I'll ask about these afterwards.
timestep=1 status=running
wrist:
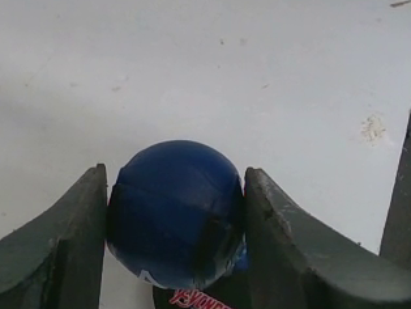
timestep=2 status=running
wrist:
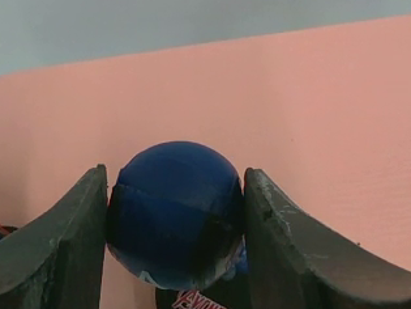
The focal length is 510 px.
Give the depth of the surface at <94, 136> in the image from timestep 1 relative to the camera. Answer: ~9.2 inches.
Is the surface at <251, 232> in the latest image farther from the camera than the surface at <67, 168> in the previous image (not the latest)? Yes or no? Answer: No.
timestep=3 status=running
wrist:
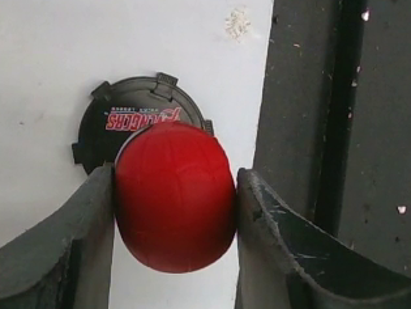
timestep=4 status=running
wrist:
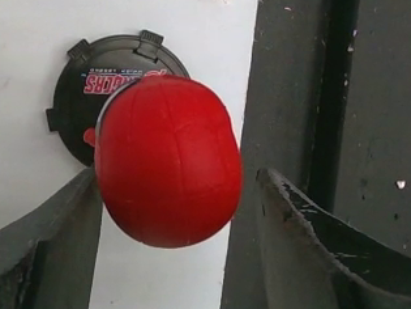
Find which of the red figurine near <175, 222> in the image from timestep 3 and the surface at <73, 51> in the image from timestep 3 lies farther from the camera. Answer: The surface at <73, 51> in the image from timestep 3.
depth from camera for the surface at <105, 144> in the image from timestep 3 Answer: ~8.3 inches.
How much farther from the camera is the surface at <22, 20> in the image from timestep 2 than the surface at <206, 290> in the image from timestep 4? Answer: 15.4 inches.
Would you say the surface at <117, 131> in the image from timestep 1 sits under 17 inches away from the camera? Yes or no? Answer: Yes.
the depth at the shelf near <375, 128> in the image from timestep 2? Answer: ~10.2 inches.
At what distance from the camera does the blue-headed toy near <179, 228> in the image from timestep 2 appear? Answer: ~5.3 inches.
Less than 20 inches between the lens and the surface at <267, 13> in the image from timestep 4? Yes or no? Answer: Yes.
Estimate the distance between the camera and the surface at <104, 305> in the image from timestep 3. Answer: ~4.4 inches.
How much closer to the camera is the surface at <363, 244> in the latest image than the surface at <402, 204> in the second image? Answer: 5.8 inches.
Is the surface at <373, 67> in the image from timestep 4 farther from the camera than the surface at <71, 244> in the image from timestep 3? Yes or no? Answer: Yes.
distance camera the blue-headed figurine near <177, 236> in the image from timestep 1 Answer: ~5.3 inches.
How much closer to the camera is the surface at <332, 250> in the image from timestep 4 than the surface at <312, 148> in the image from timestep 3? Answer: 6.0 inches.
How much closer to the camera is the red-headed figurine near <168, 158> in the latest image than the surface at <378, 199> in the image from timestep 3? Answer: 5.2 inches.
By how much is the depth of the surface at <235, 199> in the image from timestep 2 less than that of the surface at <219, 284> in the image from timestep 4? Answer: 2.8 inches.
